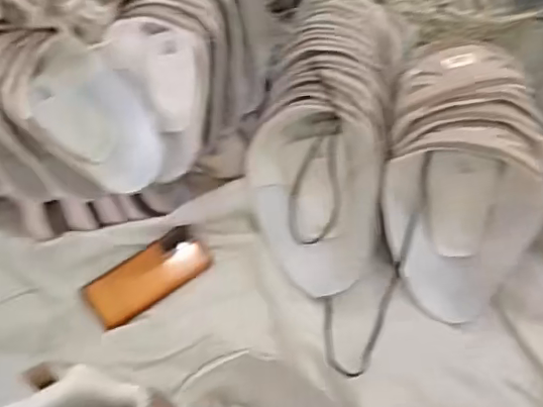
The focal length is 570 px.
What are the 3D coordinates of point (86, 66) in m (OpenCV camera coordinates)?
(-0.252, -0.188, 0.786)

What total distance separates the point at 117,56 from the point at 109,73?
29 mm

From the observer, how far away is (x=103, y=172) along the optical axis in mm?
725

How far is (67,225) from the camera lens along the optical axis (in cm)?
78.3

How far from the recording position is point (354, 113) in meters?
0.719

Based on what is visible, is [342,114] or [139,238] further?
[139,238]

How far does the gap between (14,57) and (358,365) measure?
55.3 cm

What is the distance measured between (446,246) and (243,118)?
32.7 centimetres

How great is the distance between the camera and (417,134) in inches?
28.55

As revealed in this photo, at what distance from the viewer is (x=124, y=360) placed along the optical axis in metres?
0.710

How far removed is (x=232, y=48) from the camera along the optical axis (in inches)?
30.02

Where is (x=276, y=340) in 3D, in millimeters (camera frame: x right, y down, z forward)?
(6, 175, 730)

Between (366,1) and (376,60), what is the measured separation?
0.551 feet

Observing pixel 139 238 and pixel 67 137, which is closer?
pixel 67 137

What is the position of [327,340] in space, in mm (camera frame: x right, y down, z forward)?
(72, 176, 731)

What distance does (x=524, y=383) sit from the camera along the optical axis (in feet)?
2.387

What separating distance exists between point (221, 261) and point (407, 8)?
485 mm

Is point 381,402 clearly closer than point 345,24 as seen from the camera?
Yes

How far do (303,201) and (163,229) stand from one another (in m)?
0.202

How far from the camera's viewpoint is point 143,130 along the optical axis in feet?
2.576

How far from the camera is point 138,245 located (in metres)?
0.805
